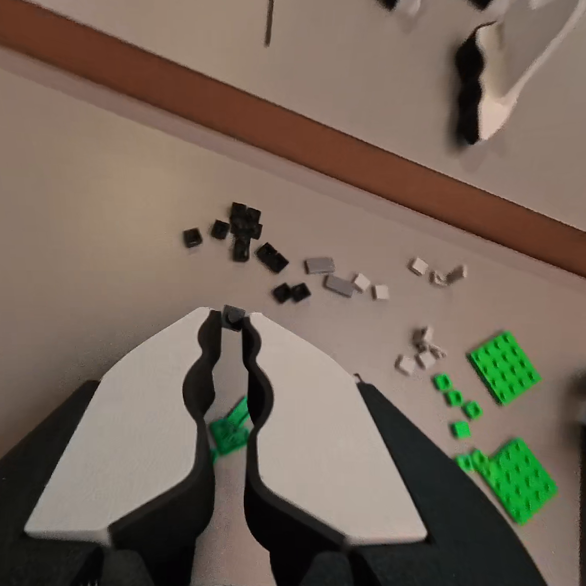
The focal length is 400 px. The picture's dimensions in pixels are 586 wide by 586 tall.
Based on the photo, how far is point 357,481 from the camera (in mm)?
71

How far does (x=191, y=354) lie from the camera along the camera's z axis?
0.099m

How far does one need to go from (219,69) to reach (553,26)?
163 millimetres

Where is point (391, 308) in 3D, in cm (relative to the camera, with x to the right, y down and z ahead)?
(5.3, 1.1, 23.5)

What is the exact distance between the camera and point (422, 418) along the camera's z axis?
0.705 ft

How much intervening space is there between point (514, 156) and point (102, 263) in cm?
23.9

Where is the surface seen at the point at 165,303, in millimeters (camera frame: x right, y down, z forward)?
(-64, 6, 191)

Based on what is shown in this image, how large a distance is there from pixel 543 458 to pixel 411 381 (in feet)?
0.275

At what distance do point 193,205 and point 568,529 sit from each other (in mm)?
261

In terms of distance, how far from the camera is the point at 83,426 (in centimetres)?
7.3

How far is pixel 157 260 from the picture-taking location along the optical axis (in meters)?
0.199

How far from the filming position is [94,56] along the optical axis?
0.699 feet

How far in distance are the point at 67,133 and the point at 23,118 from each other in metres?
0.023

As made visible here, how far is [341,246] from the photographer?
9.43 inches

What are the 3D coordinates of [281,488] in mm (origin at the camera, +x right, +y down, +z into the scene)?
(-2, 35, 67)

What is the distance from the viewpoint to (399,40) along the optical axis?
272 mm

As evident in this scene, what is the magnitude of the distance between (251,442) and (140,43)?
0.213 metres

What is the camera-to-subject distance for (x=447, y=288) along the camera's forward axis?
0.253m
